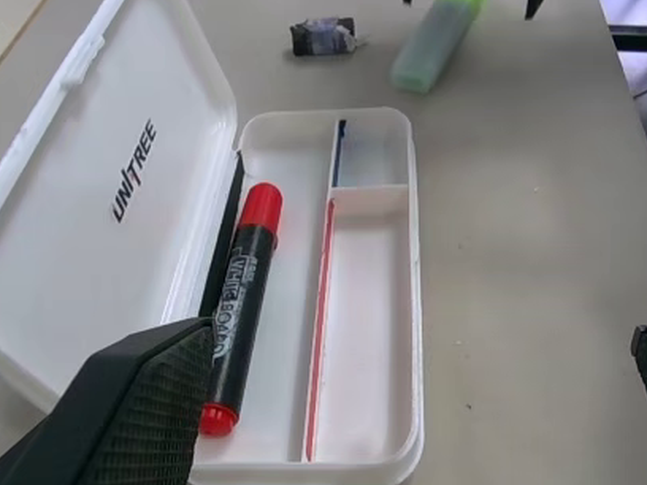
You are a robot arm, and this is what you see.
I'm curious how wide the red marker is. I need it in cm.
1.5 centimetres
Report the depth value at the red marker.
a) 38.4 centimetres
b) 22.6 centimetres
b
